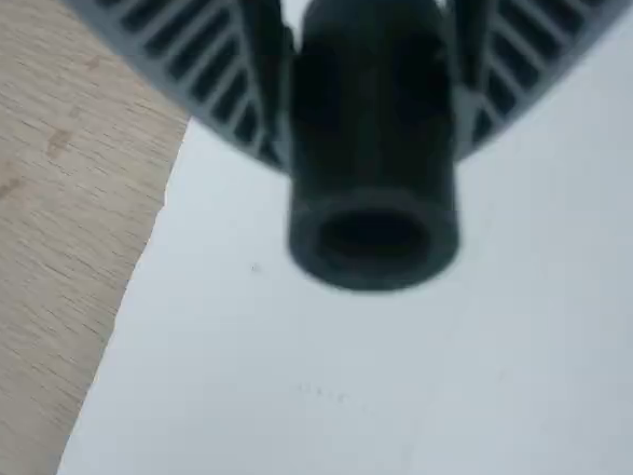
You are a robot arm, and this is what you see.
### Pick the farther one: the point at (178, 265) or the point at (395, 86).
The point at (178, 265).

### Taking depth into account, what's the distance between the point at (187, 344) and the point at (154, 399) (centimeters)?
3.0 cm.

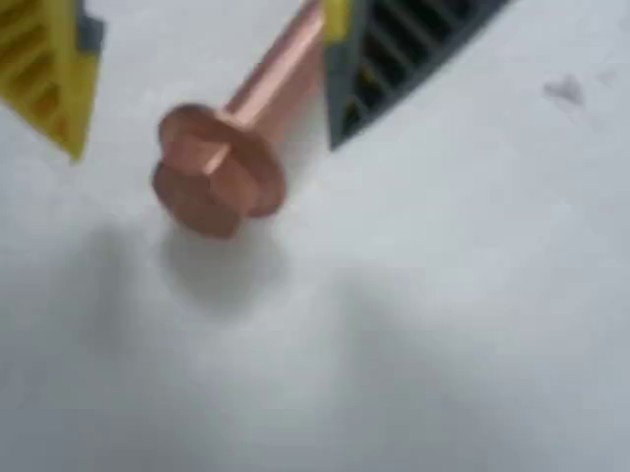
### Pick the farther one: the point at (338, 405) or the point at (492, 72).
The point at (338, 405).

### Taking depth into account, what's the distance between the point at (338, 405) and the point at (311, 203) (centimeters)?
8.8 cm.

